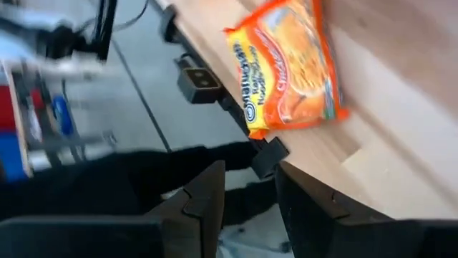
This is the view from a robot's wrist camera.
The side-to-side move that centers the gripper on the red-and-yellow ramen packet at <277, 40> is 3.5 cm to the right.
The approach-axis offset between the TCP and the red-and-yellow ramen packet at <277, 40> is 13.7 cm.
